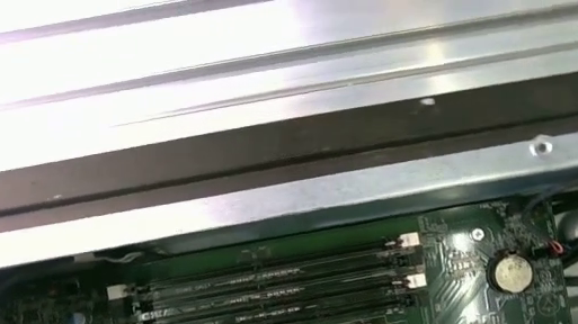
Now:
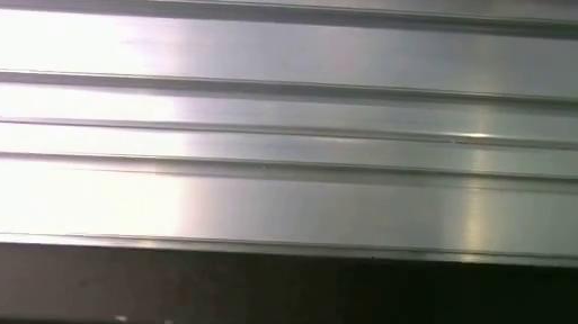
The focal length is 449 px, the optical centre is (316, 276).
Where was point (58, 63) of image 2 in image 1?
[2, 91]
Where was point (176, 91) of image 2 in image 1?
[107, 93]
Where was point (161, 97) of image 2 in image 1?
[96, 100]
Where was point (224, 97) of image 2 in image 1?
[148, 89]
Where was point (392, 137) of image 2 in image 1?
[296, 92]
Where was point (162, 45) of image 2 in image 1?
[86, 56]
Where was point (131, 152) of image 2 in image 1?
[82, 152]
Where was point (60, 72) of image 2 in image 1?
[6, 98]
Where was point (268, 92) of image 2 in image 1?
[184, 77]
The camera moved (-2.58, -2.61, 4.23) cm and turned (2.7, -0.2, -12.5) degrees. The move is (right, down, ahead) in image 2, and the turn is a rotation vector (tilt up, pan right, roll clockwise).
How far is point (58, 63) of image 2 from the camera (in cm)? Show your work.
In image 1: (2, 91)
Lens distortion: small
Corrected for the turn = (2, 91) rotated by (-2.7, 0.2, 12.5) degrees = (55, 54)
Parallax in y = 54 − 63 = -9 px, too small to triangulate
Estimated depth ≈ 21.0 cm
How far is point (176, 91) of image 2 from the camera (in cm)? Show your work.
In image 1: (107, 93)
Lens distortion: small
Corrected for the turn = (107, 93) rotated by (-2.7, 0.2, 12.5) degrees = (154, 78)
Parallax in x = 154 − 176 = -22 px
Pixels from centre = 154 − 316 = -162 px
Depth = (focal length × move right − pixels from centre × move ahead) / parallax = (449 × (-2.58) − (-162) × 4.23) / (-22) = (-1158.42 − (-685.26)) / (-22) = -473.16 / (-22) = 21.5 cm
